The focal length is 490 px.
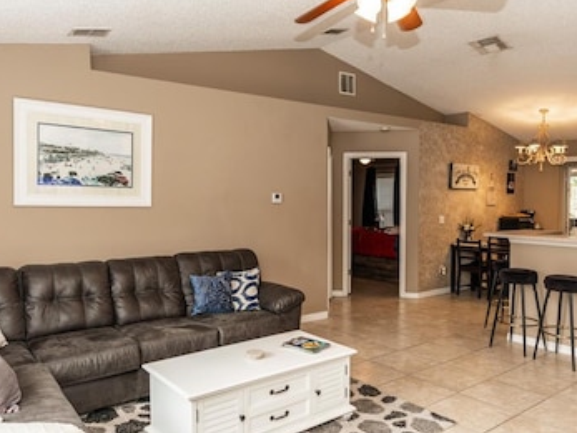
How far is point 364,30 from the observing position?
520cm

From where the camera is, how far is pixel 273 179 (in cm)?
551

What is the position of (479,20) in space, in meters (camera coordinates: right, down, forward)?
(1.86, -1.90, 4.85)

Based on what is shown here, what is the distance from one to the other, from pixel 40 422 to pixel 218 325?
180 cm

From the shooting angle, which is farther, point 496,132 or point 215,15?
point 496,132

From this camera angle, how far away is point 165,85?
15.3ft

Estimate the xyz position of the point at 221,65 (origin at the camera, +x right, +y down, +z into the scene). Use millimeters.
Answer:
(-704, -1586, 5213)

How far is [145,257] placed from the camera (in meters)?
4.49

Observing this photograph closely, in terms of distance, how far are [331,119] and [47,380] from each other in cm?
443

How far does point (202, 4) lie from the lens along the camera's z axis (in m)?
3.67

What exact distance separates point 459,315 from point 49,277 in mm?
4655

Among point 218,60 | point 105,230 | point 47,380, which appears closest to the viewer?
point 47,380

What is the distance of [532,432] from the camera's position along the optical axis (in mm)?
3024

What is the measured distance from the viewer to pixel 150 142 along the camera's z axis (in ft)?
15.0

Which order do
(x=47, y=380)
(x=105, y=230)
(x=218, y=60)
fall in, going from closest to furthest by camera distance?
(x=47, y=380), (x=105, y=230), (x=218, y=60)

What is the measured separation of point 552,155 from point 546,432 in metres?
5.13

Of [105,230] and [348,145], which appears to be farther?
[348,145]

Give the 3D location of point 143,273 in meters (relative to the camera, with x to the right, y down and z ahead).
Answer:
(-1.24, 0.49, 4.19)

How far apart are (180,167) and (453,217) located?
4.68 metres

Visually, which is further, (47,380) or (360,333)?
(360,333)

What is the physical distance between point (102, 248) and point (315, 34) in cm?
300

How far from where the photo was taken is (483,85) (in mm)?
6619

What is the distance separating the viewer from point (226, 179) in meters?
5.14
